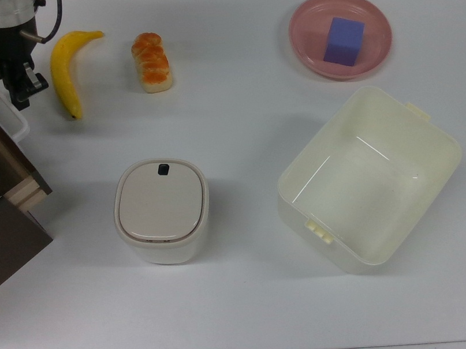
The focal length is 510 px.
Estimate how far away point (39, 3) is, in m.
0.629
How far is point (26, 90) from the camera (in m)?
0.690
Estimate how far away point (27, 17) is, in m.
0.620
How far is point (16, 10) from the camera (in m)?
0.601
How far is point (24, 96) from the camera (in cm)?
70.9
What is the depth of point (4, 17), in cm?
59.9
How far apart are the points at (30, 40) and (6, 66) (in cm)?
5.6
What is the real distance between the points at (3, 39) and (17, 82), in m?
0.097
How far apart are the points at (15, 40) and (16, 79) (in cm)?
8.1
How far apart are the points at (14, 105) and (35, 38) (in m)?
0.139
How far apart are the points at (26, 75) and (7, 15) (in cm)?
10.5
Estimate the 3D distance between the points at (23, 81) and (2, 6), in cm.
15.7
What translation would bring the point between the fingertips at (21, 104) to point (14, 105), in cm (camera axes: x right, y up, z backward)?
-0.3, -0.2, 1.4
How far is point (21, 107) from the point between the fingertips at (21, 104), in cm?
1.6
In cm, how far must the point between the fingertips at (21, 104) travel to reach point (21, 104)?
2.1
